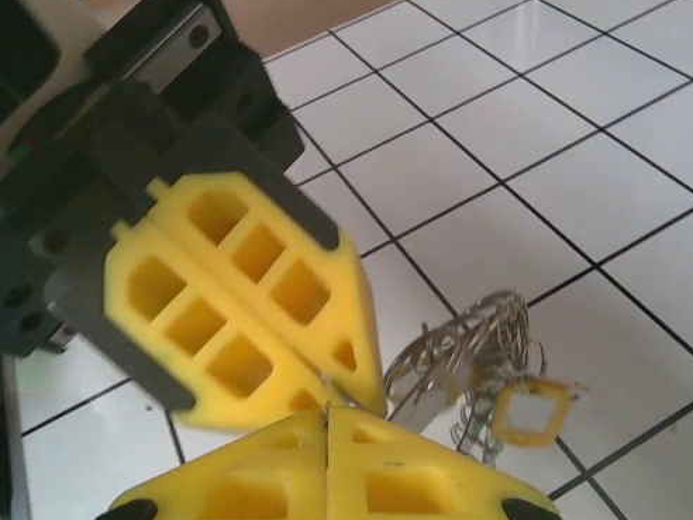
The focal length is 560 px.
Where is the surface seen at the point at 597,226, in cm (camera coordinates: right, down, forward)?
(18.0, -2.5, 40.7)

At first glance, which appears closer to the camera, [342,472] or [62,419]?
[342,472]

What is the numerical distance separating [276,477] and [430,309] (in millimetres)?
323

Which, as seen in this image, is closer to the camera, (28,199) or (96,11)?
(28,199)

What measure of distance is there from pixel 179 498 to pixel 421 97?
1.660 feet

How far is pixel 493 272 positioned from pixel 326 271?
12.03 inches

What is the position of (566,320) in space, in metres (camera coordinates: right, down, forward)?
(0.141, 0.039, 0.367)

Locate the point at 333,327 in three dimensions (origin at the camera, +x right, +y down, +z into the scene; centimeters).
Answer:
(-0.3, 1.3, 11.1)

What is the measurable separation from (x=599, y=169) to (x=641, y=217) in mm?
54

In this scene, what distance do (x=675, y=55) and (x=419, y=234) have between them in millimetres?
302

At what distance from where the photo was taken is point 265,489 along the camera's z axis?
72mm

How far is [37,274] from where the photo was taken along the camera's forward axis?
124 mm

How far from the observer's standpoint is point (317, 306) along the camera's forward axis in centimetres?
12.0

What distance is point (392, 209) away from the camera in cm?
44.8

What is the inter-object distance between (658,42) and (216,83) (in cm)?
52.1

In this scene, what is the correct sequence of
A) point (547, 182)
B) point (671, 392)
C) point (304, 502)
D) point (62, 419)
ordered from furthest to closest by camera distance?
point (547, 182) > point (62, 419) > point (671, 392) > point (304, 502)

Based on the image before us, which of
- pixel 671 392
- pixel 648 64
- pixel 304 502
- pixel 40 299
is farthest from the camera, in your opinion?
pixel 648 64

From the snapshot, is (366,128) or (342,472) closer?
(342,472)

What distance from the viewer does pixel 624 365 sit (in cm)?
34.4

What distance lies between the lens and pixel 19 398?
393 mm

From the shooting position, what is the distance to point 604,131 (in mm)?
463

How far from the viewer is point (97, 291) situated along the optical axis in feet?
0.352

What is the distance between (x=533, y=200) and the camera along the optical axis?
43.1cm
